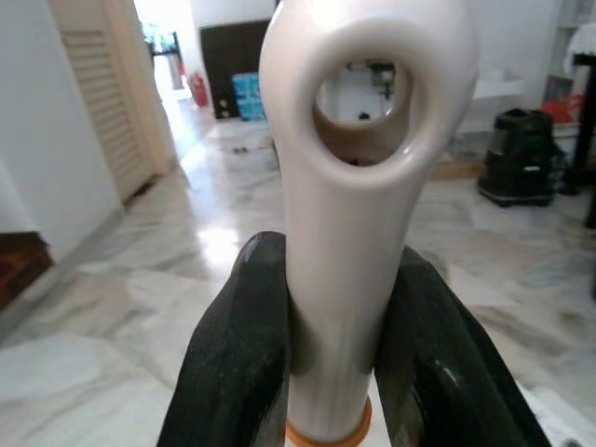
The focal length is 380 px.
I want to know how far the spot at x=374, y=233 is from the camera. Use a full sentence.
Relative to the camera, the spot at x=374, y=233 sits at a depth of 6.1 cm.
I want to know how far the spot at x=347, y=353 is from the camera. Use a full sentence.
Relative to the camera, the spot at x=347, y=353 sits at a depth of 7.6 cm.
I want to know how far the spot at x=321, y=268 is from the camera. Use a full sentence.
Relative to the camera, the spot at x=321, y=268 sits at a depth of 6.4 cm.
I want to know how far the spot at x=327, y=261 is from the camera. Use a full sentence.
Relative to the camera, the spot at x=327, y=261 sits at a depth of 6.3 cm.
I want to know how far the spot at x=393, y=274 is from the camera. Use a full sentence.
Relative to the camera, the spot at x=393, y=274 sits at a depth of 7.0 cm.
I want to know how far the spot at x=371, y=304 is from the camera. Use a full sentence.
Relative to the camera, the spot at x=371, y=304 sits at a depth of 6.9 cm.
